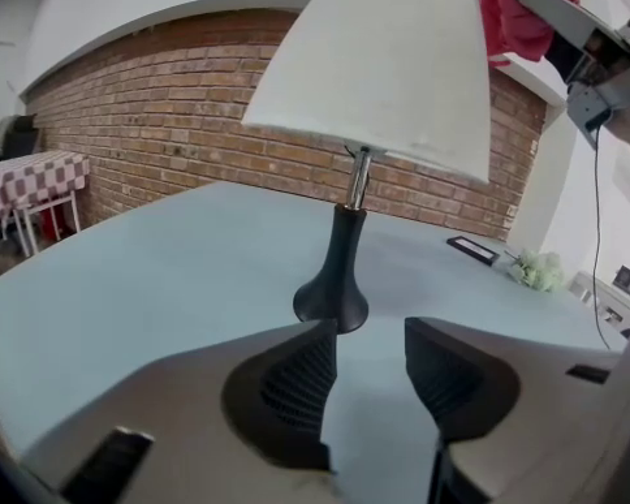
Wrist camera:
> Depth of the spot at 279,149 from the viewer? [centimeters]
Approx. 65 cm.
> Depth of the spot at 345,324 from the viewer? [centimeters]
Approx. 22 cm.
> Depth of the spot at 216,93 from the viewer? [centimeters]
Approx. 59 cm.
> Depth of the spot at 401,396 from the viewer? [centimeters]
Approx. 16 cm.
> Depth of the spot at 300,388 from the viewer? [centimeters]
Approx. 8 cm.
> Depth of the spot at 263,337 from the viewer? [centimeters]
Approx. 8 cm.
